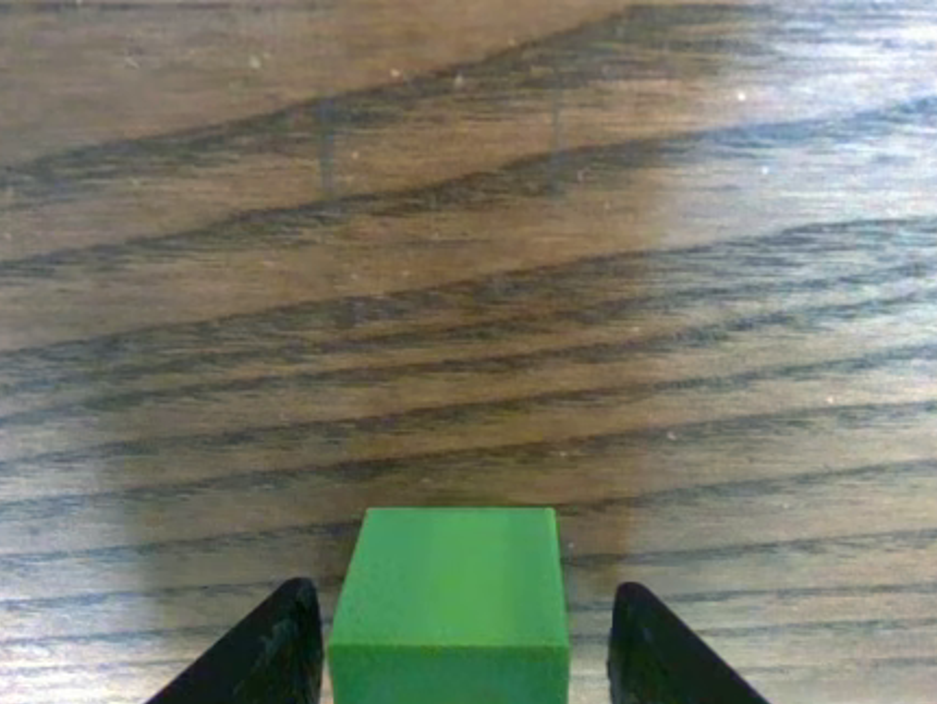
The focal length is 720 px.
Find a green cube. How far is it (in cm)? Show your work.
Position in the image: (452, 630)
Edge pixels: (330, 646), (567, 646)
Size in pixels = 567 - 330 = 237 px
Real size ≈ 2.4 cm
Distance = focal length · real size / size in pixels = 720 · 2.4 / 237 = 7.3 cm
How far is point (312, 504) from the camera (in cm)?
9.8
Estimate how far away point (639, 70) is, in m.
0.07
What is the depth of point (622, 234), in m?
0.08
